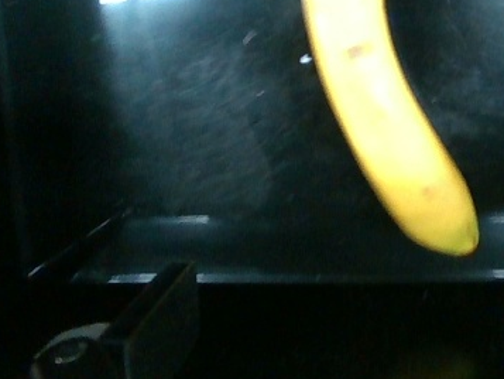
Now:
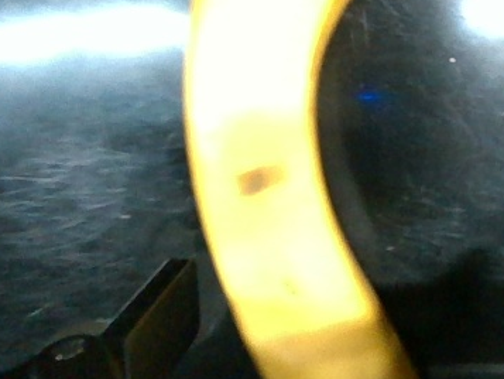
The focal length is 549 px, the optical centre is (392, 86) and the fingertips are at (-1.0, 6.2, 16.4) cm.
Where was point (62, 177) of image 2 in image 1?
[216, 71]
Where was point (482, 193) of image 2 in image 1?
[491, 59]
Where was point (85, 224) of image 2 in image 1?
[234, 100]
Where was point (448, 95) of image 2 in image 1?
out of view
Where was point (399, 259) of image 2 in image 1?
[441, 106]
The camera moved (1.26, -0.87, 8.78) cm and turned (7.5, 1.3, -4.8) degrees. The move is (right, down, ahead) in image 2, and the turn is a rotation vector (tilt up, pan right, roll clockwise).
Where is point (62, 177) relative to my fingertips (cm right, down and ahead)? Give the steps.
Match in image 1: (216, 71)
Lens distortion: small
With the camera's turn undone = (216, 71) rotated by (-7.5, -1.3, 4.8) degrees = (200, 128)
Disparity in x = 200 − 62 = 138 px
Pixels from centre = 200 − 392 = -192 px
Depth = (focal length × move right − pixels from centre × move ahead) ÷ disparity = (549 × 1.26 − (-192) × 8.78) ÷ 138 = (691.74 − (-1685.76)) ÷ 138 = 2377.5 ÷ 138 = 17.2 cm
Right of the camera ≈ -10.5 cm
Down from the camera ≈ 2.9 cm
From the fingertips = (right, down, depth) − fingertips = (-10.5, 2.9, 17.2) − (-1.0, 6.2, 16.4) = (-9.5, -3.3, 0.8) cm
Would the fingertips close on that exact spot? no
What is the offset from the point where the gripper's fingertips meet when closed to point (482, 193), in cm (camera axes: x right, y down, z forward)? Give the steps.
Match in image 1: (491, 59)
Lens distortion: small
With the camera's turn undone = (491, 59) rotated by (-7.5, -1.3, 4.8) degrees = (477, 139)
Disparity in y = 139 − 193 = -54 px
Pixels from centre = 139 − 86 = 53 px
Depth = (focal length × move down − pixels from centre × move ahead) ÷ disparity = (549 × (-0.87) − 53 × 8.78) ÷ (-54) = (-477.63 − 465.34) ÷ (-54) = -942.97 ÷ (-54) = 17.5 cm
Right of the camera = (x − centre x) × depth ÷ focal length = (482 − 392) × 17.5 ÷ 549 = 2.9 cm
Down from the camera = (y − centre y) × depth ÷ focal length = (193 − 86) × 17.5 ÷ 549 = 3.4 cm
From the fingertips = (right, down, depth) − fingertips = (2.9, 3.4, 17.5) − (-1.0, 6.2, 16.4) = (3.9, -2.8, 1.1) cm
Would the fingertips close on that exact spot? no
